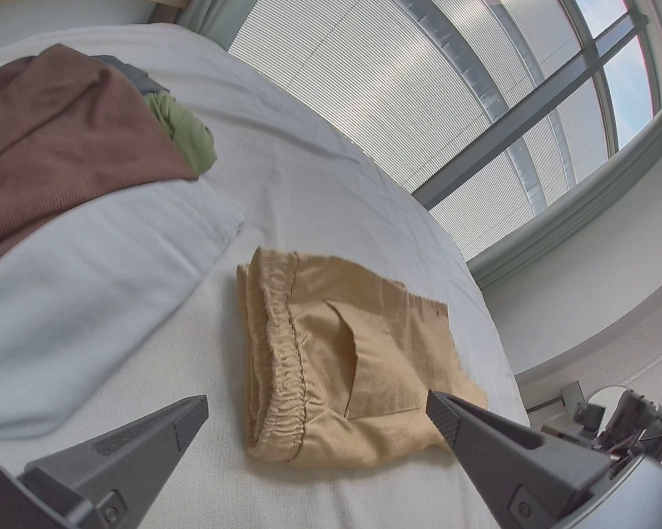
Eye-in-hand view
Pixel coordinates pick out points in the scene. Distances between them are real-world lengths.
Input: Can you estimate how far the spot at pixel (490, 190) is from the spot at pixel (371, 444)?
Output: 1.691 metres.
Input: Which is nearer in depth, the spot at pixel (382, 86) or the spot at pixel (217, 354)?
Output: The spot at pixel (217, 354).
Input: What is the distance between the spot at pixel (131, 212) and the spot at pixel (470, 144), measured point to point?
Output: 1.643 metres.
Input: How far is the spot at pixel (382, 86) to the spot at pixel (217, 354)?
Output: 1.305 metres.
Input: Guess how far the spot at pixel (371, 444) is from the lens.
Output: 0.170 metres.
